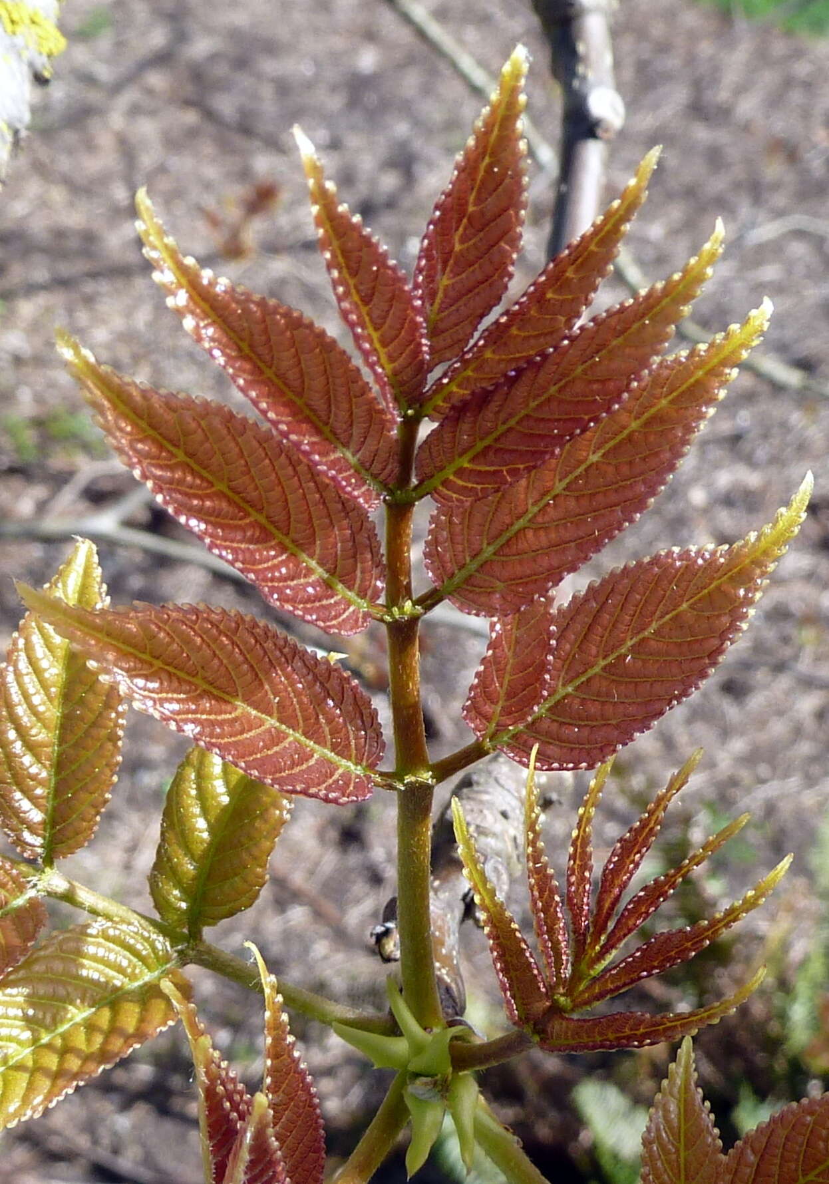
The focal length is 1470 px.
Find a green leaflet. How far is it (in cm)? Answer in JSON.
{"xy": [213, 843], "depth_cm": 31.0}
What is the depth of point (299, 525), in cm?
24.2
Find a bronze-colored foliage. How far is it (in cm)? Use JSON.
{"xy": [589, 931], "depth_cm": 27.6}
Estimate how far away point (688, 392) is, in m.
0.23
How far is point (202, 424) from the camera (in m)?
0.23
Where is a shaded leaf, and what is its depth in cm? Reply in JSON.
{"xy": [235, 691], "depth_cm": 24.2}
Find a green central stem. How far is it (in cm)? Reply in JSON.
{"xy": [410, 757], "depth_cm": 26.8}
